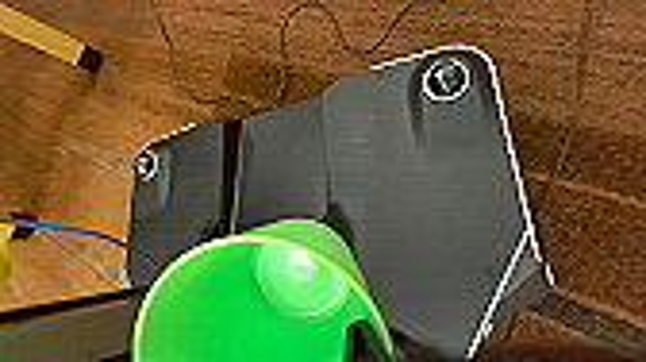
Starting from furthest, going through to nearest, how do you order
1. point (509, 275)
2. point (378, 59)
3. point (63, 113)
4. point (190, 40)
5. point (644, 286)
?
point (63, 113)
point (190, 40)
point (378, 59)
point (644, 286)
point (509, 275)

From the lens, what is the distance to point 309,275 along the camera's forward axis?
183mm

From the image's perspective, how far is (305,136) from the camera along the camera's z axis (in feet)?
1.82

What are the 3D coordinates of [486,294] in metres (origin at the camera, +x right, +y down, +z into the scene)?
(0.175, 0.122, 0.371)

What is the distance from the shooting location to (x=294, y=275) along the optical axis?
18.3cm

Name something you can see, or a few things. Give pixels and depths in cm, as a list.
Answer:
- bright green bowl (259,302): 17.5 cm

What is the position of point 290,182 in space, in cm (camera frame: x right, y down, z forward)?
(-5.0, 0.3, 54.8)

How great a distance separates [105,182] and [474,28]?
1123 mm

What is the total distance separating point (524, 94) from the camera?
0.65 metres

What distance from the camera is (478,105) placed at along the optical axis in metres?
0.41

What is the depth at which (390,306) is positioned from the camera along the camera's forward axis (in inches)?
16.54

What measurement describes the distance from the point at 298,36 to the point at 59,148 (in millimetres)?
980

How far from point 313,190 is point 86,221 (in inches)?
38.40

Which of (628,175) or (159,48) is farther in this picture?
(159,48)

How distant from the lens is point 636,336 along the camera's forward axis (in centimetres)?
54.4

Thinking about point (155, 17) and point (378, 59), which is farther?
point (155, 17)

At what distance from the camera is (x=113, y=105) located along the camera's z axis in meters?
1.14

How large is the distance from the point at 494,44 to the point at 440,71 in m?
0.34
